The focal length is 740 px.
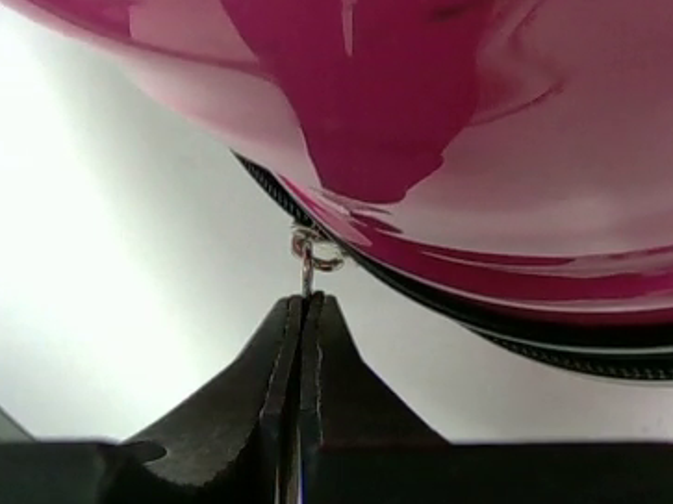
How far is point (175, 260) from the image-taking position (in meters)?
0.32

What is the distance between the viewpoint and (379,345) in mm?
264

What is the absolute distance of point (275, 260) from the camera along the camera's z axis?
0.972 ft

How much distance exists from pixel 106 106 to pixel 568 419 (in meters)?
0.27

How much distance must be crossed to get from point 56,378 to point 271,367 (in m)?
0.27

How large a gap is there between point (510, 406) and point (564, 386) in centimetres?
1.8

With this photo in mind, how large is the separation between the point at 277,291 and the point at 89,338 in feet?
0.33

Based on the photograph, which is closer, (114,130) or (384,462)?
(384,462)

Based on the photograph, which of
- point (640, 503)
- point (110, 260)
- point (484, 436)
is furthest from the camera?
point (110, 260)

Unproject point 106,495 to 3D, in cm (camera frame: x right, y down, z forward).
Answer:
(-1.1, 1.1, 3.4)

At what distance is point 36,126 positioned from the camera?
39.9 centimetres

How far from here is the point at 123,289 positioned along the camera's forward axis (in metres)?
0.33

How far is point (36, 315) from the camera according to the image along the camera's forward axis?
356 millimetres

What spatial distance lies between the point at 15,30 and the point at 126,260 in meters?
0.20

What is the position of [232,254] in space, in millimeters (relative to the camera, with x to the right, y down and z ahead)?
(-45, 1, 308)

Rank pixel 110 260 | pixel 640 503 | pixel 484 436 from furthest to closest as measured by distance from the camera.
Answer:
pixel 110 260
pixel 484 436
pixel 640 503

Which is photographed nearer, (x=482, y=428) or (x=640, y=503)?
(x=640, y=503)

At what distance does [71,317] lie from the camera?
0.34 metres

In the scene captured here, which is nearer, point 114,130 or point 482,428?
point 482,428

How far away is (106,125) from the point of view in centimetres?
37.1

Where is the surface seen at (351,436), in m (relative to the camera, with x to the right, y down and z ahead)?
(0.001, 0.020, 0.081)

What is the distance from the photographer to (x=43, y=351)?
34.6 cm

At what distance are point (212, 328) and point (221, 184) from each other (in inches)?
2.53
